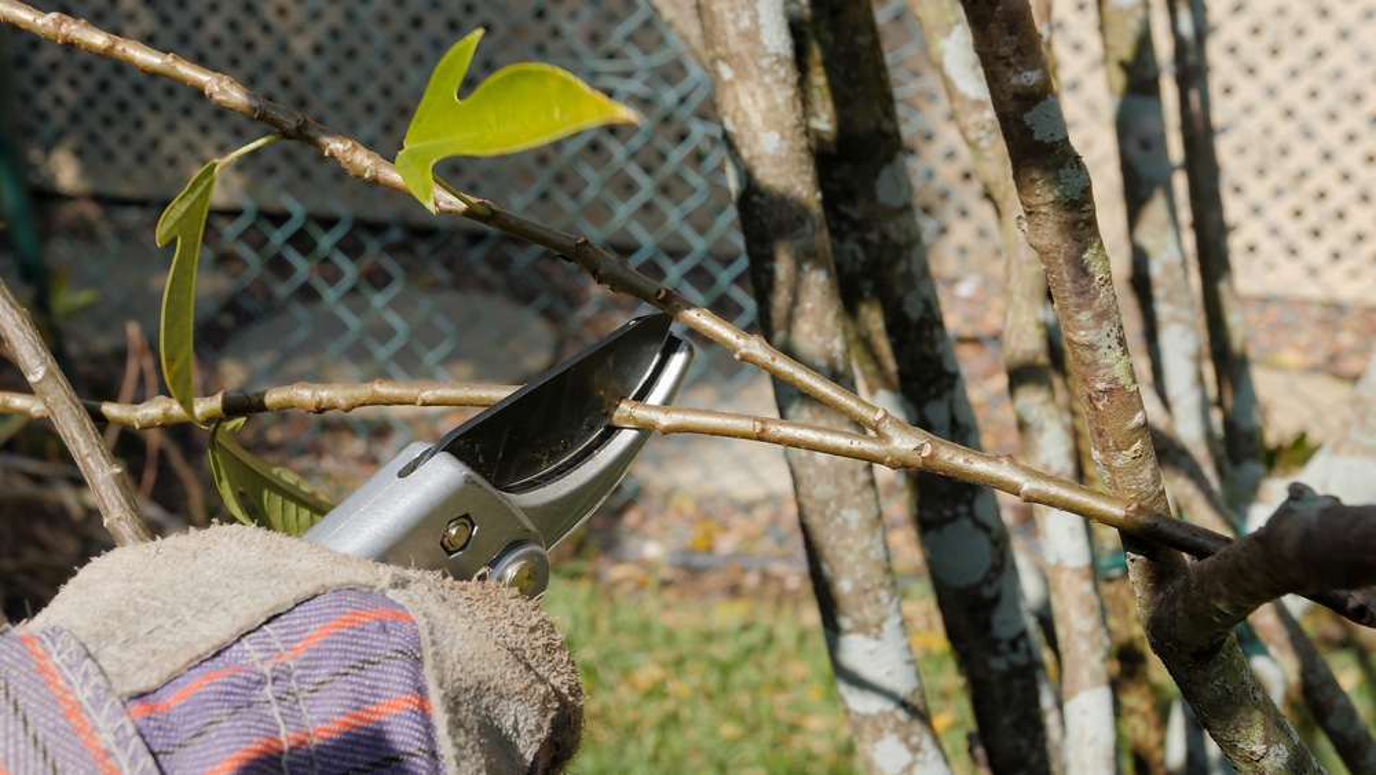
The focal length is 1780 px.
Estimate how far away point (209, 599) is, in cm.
33.6
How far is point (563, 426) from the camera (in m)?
0.397
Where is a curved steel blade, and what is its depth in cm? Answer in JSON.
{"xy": [557, 409], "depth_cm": 39.4}
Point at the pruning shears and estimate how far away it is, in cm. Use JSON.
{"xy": [515, 468], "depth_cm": 39.6}
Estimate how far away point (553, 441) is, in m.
0.397
